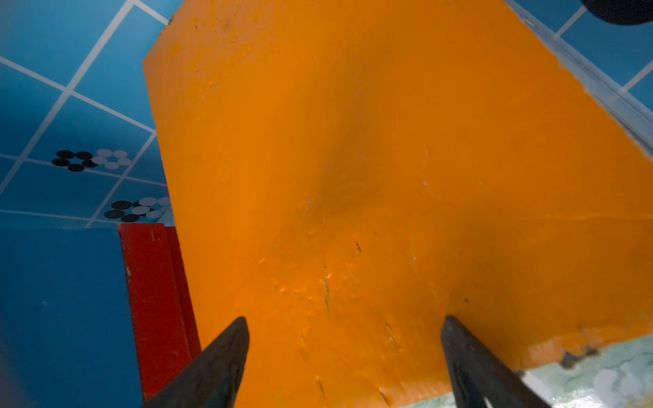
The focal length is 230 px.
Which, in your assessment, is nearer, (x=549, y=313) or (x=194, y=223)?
(x=549, y=313)

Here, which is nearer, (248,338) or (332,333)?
(248,338)

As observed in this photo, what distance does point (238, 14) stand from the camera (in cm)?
17.9

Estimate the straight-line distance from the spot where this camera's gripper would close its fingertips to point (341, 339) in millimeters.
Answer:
23

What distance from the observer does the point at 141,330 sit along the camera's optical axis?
0.657ft

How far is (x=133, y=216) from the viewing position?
414 mm

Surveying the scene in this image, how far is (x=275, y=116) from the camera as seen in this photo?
152 mm

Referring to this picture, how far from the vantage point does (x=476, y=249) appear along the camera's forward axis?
9.3cm

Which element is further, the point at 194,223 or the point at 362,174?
the point at 194,223

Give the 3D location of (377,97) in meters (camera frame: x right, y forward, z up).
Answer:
(0.020, 0.123, 0.051)

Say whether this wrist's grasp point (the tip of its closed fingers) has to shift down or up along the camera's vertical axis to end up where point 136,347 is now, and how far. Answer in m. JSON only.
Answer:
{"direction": "down", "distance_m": 0.066}

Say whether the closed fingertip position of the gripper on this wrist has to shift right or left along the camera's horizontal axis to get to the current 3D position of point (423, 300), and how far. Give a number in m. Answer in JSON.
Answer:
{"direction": "right", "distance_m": 0.036}

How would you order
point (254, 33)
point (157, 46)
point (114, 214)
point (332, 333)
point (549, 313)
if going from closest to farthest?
point (549, 313) → point (332, 333) → point (254, 33) → point (157, 46) → point (114, 214)

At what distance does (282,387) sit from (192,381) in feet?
0.235

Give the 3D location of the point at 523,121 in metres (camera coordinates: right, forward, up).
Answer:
(0.075, 0.092, 0.030)

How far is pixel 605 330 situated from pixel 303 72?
17.6 cm

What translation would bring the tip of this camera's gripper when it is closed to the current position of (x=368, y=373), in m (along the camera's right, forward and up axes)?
(0.013, 0.011, -0.025)

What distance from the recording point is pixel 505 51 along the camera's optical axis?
3.88 inches

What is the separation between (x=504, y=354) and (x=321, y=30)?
180 mm

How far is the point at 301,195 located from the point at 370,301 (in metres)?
0.066

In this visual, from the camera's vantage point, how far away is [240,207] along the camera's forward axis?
0.508ft

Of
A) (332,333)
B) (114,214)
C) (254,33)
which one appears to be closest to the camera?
(332,333)

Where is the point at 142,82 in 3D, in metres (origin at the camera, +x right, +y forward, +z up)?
(-0.230, 0.266, 0.128)

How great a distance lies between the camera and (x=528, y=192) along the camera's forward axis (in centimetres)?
8.8

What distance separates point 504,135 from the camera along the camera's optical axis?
95 millimetres

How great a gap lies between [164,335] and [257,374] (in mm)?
141
